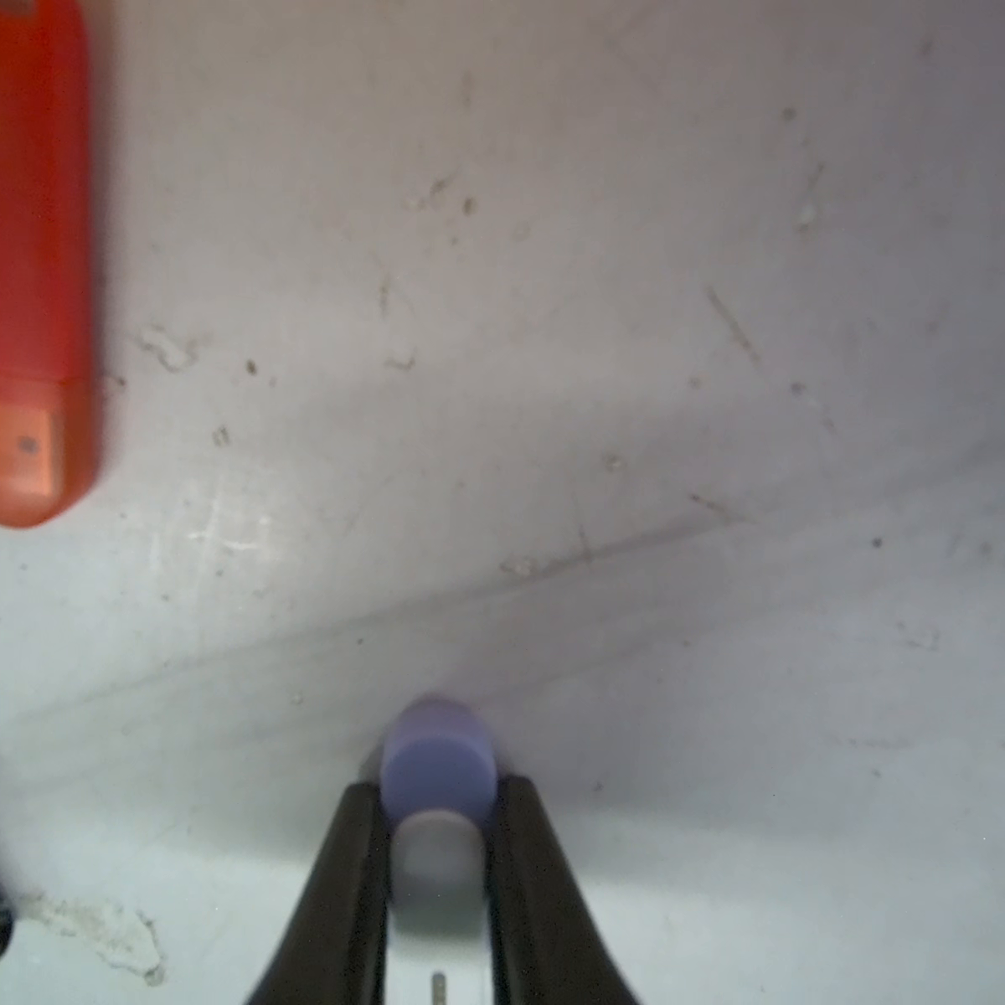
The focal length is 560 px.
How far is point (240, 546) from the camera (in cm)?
8.4
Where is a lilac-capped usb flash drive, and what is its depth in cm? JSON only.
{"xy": [434, 748], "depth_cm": 8.4}
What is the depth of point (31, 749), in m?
0.096
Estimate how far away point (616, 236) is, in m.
0.071
